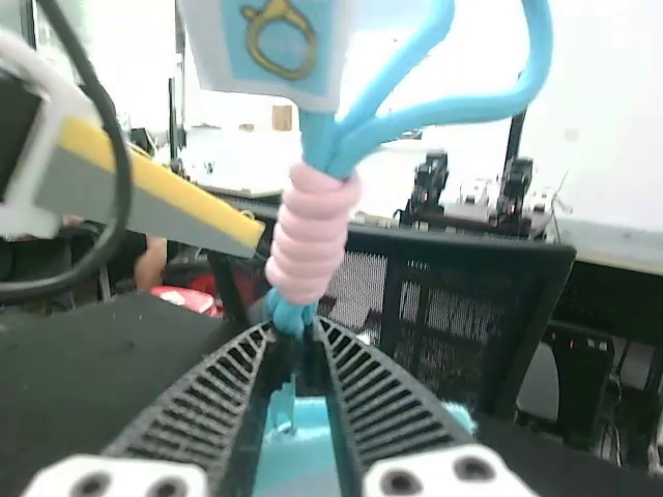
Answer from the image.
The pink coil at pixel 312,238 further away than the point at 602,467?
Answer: No
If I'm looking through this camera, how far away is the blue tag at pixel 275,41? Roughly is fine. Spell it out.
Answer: Nine centimetres
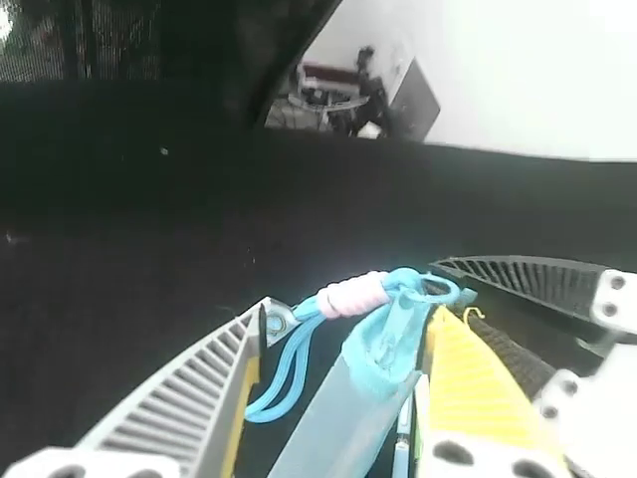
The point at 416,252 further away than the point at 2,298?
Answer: Yes
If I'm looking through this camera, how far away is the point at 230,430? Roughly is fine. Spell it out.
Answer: Ten centimetres
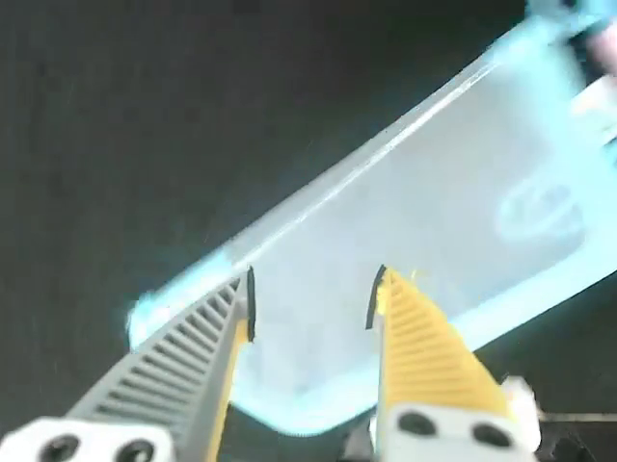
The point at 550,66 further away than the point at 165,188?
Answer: No
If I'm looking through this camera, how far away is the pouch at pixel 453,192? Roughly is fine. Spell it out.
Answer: Twenty-one centimetres
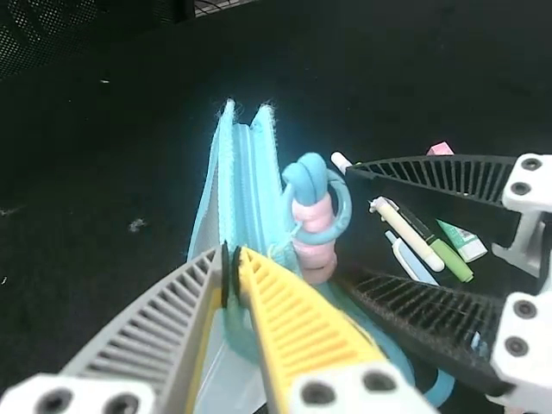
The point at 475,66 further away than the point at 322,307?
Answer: Yes
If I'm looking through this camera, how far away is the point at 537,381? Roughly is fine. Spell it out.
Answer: Ten centimetres
